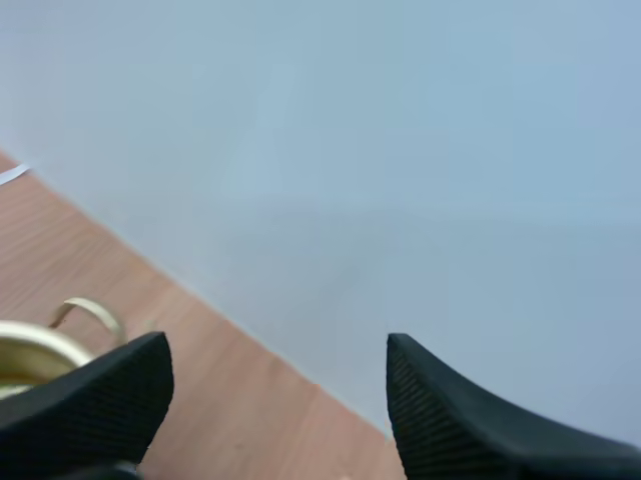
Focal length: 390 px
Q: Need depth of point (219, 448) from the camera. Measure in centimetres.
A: 32.8cm
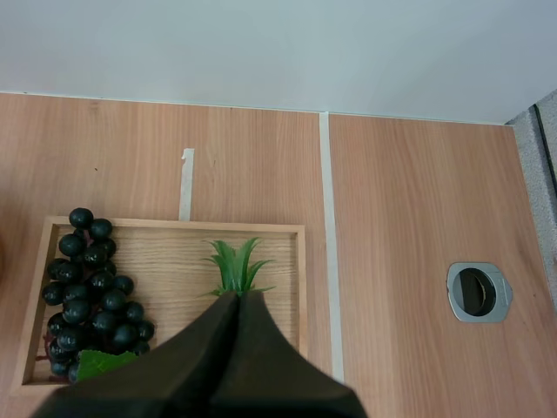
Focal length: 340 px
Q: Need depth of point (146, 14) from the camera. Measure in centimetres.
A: 28.1cm
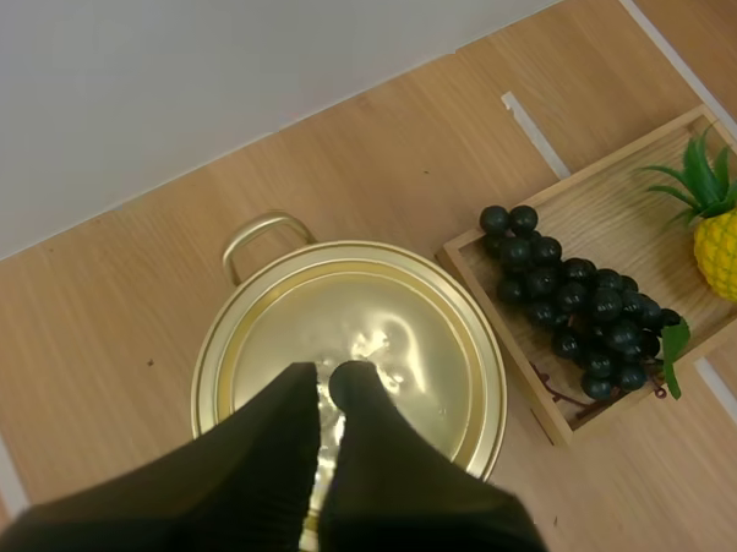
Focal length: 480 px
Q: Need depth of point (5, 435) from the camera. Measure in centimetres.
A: 31.6cm
